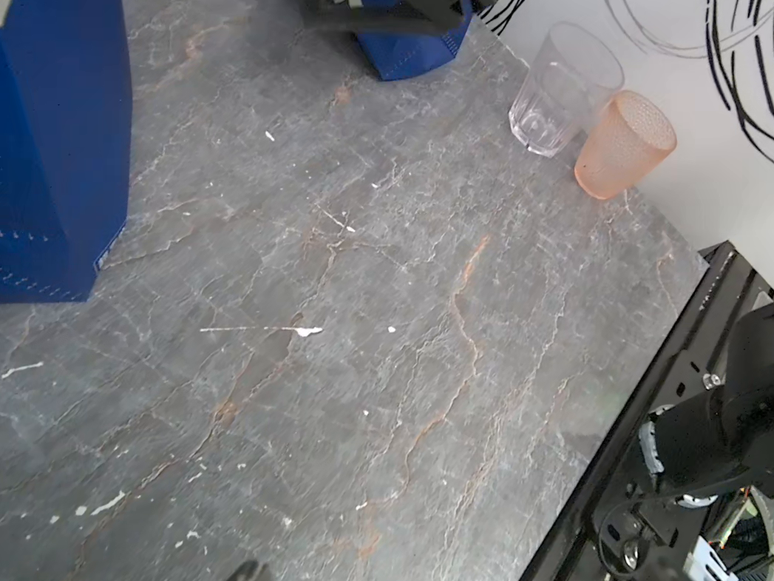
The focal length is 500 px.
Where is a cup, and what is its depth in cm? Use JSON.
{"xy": [628, 144], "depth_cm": 45.3}
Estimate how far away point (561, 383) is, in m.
0.38
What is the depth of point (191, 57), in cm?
37.0
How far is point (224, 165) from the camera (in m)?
0.34
